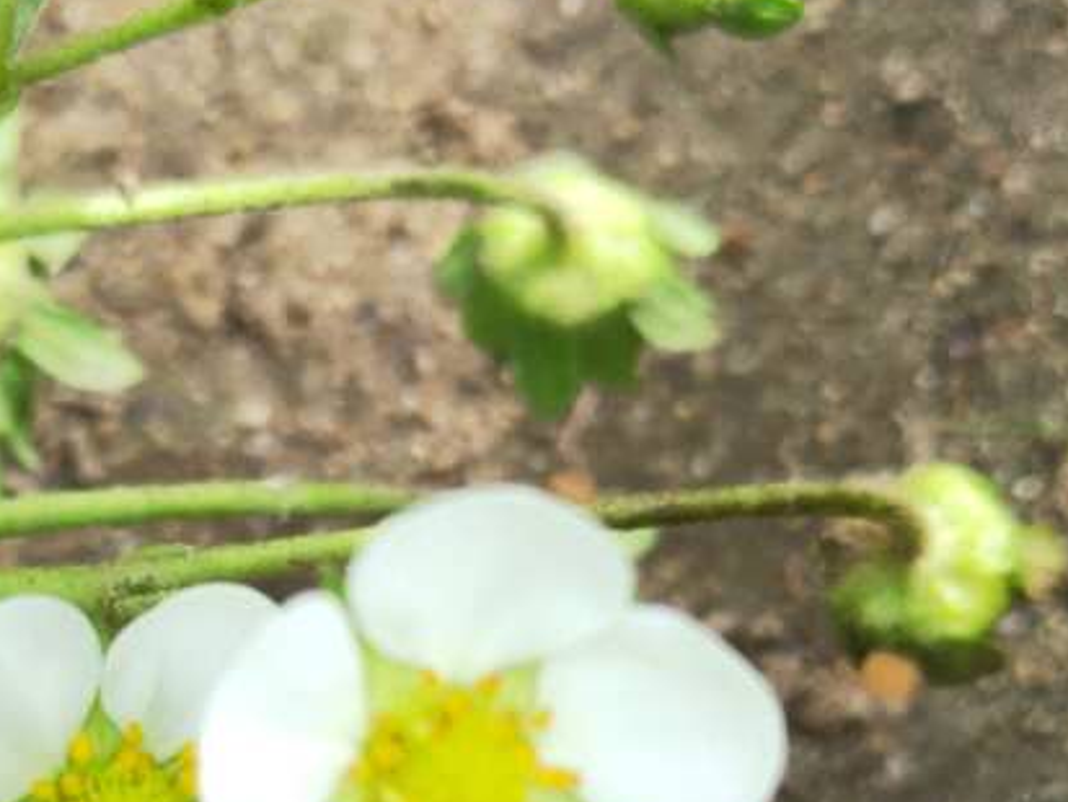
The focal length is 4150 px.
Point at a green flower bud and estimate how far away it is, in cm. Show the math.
Location: (580, 280)
Edges: (446, 293), (712, 252)
Size in the image = sqrt((712 - 446)^2 + (293 - 252)^2) = 269 px
Physical size ≈ 1.4 cm
Depth = focal length * physical size / size in the image = 4150 * 1.4 / 269 = 21.6 cm
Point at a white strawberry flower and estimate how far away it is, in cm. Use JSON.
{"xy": [482, 792], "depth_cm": 18.6}
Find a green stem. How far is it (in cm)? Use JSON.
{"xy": [169, 567], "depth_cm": 19.0}
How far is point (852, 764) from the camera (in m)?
0.254
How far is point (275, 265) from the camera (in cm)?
25.9
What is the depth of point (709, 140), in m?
0.260
